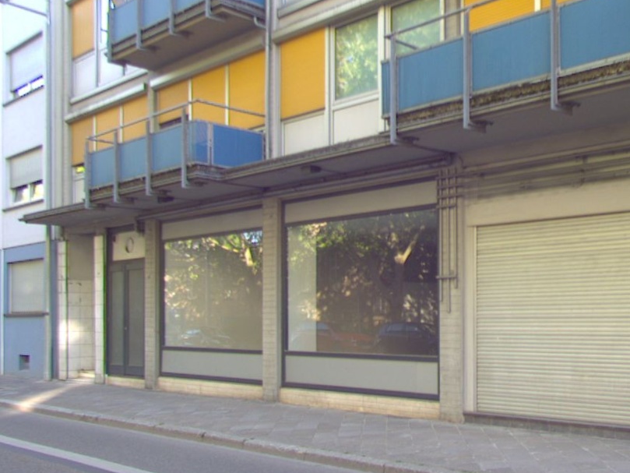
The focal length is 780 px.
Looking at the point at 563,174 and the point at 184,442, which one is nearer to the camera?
the point at 563,174

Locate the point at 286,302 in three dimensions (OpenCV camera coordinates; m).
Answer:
(-0.44, 1.09, 13.18)

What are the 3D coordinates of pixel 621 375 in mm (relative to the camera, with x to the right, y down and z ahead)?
(3506, 1542, 8448)

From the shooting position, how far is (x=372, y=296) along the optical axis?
798 inches

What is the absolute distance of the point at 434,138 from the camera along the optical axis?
955 cm

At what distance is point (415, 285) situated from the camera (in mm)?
21395

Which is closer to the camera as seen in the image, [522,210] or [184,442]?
[522,210]

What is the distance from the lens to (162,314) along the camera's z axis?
16.2m

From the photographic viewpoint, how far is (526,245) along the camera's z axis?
9512mm

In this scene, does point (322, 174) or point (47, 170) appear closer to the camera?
point (322, 174)

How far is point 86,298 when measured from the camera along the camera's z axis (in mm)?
19711

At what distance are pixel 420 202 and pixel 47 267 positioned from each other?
11602mm

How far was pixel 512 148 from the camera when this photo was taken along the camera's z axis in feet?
32.0

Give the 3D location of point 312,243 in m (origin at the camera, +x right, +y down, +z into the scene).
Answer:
(0.00, 0.13, 13.77)

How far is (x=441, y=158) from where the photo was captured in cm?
1063

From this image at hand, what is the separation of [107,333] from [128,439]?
7.18 meters

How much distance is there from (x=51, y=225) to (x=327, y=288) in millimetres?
6430

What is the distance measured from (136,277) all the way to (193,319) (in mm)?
1481

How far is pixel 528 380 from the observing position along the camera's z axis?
30.9ft

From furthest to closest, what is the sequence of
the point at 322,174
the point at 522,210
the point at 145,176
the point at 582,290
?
the point at 145,176
the point at 322,174
the point at 522,210
the point at 582,290

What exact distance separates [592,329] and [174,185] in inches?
291

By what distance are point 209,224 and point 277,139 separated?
2.40m

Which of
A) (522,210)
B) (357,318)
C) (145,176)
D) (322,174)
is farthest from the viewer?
(357,318)
